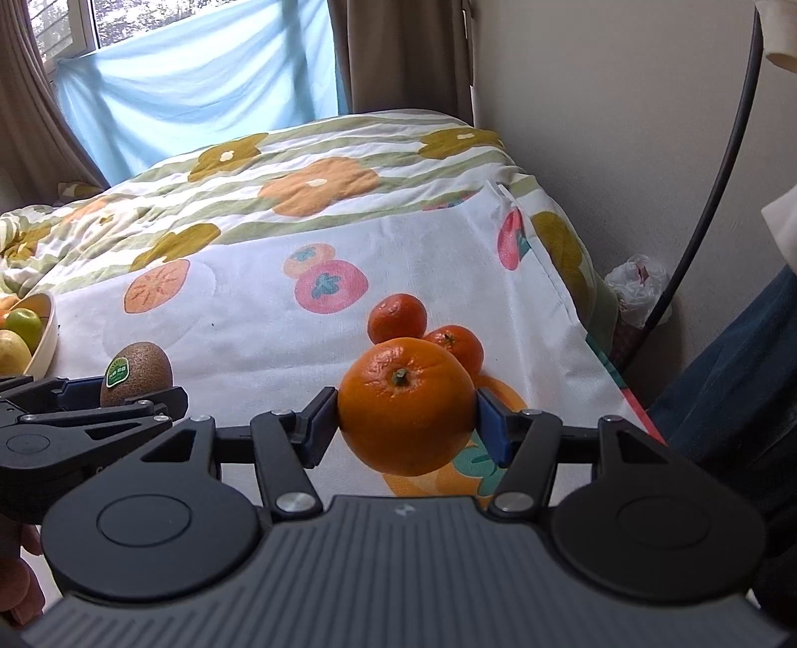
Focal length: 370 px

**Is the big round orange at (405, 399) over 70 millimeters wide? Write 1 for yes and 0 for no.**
0

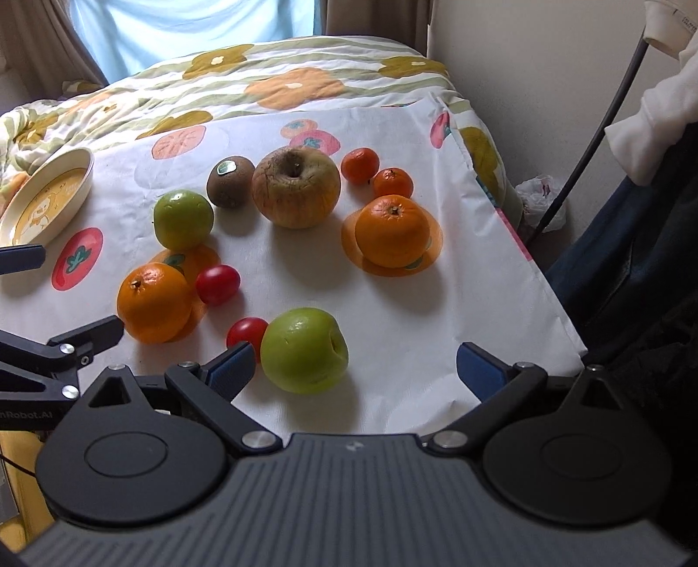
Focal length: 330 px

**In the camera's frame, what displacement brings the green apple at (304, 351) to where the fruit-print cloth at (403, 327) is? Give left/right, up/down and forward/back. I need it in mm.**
Right: 63 millimeters, up: 2 millimeters, forward: 59 millimeters

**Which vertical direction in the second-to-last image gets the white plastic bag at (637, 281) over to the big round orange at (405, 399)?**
Down

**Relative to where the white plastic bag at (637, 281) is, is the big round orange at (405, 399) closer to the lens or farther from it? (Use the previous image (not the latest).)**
Closer

